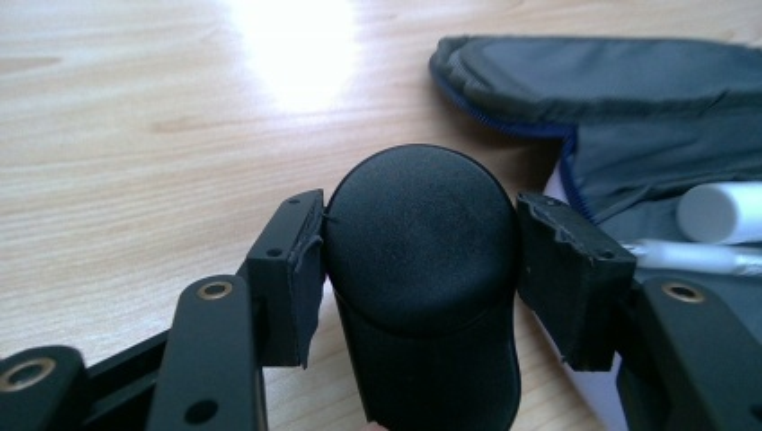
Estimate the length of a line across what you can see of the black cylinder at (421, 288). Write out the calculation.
Physical span ≈ 3.9 cm
Endpoints: (334, 290), (514, 286)
Span in pixels = √((514 − 334)² + (290 − 286)²) = 180 px
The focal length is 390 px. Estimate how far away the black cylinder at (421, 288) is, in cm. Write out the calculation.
Depth = focal length × physical span ÷ span in pixels = 390 × 3.9 ÷ 180 = 8.4 cm
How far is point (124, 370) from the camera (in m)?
0.063
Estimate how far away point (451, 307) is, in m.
0.081
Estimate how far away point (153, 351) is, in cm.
6.6
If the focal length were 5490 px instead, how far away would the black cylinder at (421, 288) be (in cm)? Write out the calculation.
Depth = focal length × physical span ÷ span in pixels = 5490 × 3.9 ÷ 180 = 119.0 cm
